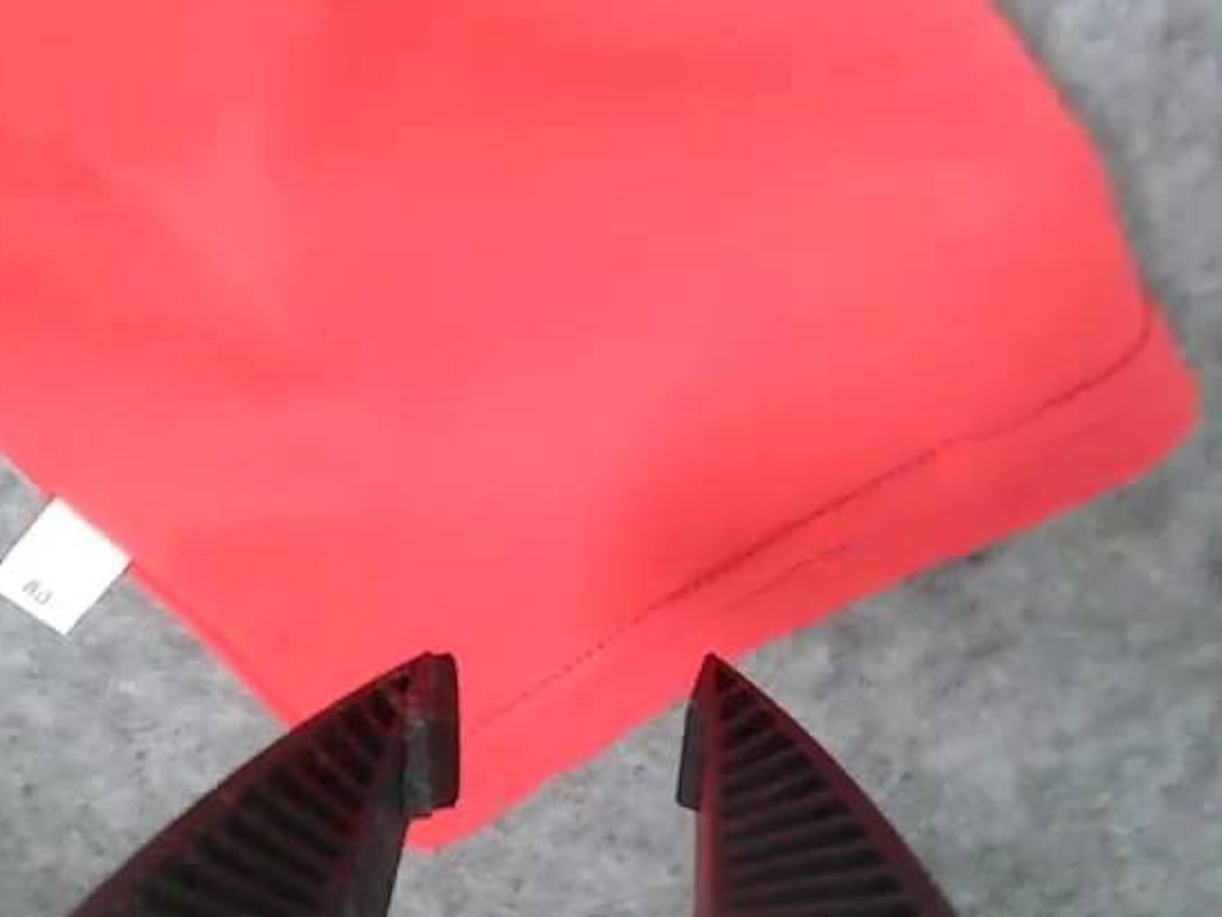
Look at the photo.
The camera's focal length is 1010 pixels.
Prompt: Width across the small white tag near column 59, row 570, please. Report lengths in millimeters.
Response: 17 mm

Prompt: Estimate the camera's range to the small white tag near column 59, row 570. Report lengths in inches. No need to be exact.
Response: 7 in

